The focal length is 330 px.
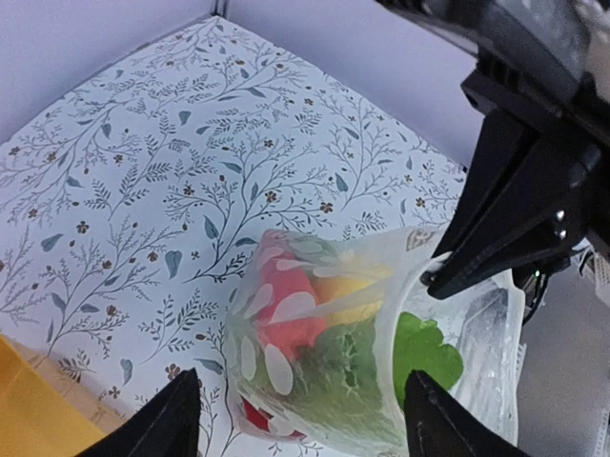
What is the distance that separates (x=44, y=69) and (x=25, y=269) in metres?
0.311

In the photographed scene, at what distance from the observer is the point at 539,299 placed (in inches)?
18.46

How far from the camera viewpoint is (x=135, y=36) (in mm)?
488

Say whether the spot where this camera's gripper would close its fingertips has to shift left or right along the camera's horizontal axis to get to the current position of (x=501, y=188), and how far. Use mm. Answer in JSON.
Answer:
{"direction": "right", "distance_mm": 76}

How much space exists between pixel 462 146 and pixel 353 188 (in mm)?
302

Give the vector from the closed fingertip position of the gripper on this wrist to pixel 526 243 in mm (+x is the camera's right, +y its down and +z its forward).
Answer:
(97, -44, 24)

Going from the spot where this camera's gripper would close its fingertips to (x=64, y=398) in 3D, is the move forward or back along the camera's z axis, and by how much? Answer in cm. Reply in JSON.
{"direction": "forward", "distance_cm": 6.6}

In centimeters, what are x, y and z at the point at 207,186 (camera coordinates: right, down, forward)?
(-12.1, -4.9, 40.1)

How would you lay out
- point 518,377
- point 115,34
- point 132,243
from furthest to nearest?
point 115,34, point 518,377, point 132,243

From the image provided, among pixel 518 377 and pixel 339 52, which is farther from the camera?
pixel 339 52

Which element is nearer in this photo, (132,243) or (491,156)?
(491,156)

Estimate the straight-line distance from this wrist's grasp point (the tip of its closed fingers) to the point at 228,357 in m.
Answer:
0.249

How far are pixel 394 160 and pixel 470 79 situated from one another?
15.95 inches

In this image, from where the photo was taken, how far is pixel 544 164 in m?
0.088

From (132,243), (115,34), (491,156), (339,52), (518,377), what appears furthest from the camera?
(339,52)

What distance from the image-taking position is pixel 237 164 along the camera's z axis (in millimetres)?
428

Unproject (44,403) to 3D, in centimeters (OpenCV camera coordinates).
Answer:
(-23.3, 16.2, 19.8)

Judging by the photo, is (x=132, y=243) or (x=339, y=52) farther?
(x=339, y=52)

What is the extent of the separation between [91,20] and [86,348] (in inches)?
19.07

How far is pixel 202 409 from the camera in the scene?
28.1cm

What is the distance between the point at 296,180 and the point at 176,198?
6.38 inches

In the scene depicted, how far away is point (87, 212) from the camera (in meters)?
0.338

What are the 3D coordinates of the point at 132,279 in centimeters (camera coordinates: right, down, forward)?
(-18.6, 6.1, 32.2)

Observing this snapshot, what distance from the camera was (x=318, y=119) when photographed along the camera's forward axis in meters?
0.511

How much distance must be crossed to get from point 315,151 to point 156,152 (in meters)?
0.229

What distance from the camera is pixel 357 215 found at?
0.442 meters

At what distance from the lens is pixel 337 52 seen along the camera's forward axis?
58.9 centimetres
